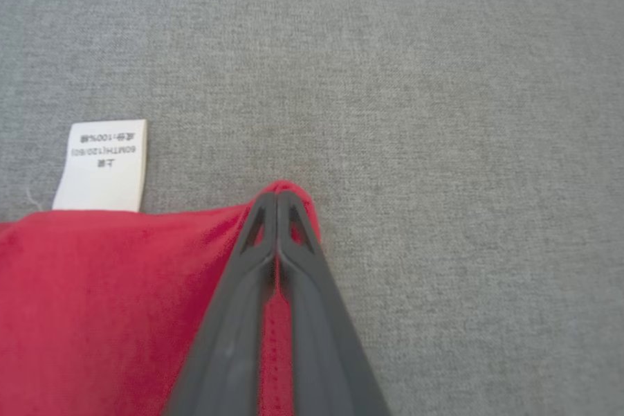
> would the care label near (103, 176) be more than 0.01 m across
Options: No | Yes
Yes
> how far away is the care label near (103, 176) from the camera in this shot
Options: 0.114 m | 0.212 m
0.114 m
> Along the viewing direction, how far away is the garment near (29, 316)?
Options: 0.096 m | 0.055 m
0.096 m
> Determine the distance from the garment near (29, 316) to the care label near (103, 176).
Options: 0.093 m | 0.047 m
0.047 m
